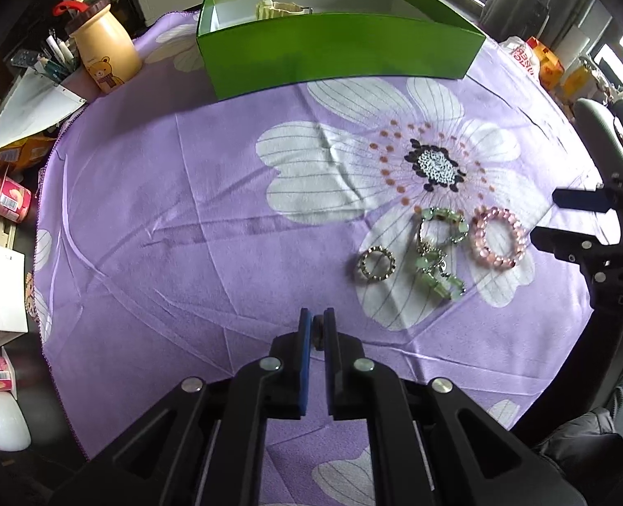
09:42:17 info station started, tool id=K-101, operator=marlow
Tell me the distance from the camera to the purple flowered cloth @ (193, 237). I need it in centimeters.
Approximately 15.6cm

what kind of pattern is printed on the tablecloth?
floral

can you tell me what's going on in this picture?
a black gripper is reaching over a table with a purple cloth, where a few beaded bracelets and a small ring-shaped piece of jewelry lie near a green box.

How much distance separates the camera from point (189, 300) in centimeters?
Approximately 14.6cm

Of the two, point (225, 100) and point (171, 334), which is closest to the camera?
Point (171, 334)

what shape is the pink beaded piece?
it's a round loop, like a ring.

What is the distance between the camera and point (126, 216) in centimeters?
Approximately 15.8cm

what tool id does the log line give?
the tool id is K-101.

